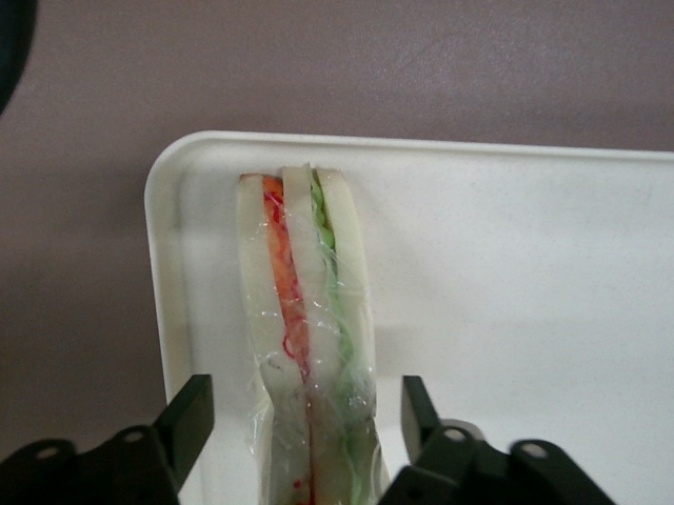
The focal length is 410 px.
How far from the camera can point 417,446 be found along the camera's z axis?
0.394 feet

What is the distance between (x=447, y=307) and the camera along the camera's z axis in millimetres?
210

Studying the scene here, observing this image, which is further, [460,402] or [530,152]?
[460,402]

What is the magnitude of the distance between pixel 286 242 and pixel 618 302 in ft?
0.580

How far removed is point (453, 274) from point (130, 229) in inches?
6.39

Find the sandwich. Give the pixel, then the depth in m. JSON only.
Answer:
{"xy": [308, 337], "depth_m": 0.133}

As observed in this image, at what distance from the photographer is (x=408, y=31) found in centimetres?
17.3

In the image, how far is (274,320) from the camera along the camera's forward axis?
5.31 inches

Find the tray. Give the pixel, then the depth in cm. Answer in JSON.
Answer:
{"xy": [506, 274], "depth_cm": 20.4}

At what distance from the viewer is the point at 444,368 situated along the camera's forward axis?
0.221 m

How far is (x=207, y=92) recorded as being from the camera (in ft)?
0.595

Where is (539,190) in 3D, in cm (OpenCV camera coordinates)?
(9.4, -3.2, 19.1)

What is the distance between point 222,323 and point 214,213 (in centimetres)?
5.9

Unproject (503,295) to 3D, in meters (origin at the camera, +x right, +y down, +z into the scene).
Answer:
(0.084, 0.019, 0.208)

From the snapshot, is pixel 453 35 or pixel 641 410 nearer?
pixel 453 35

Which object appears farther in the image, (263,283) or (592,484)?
(263,283)

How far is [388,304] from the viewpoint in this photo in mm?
210

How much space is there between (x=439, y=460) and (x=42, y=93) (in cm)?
21.7

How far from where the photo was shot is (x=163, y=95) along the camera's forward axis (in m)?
0.182
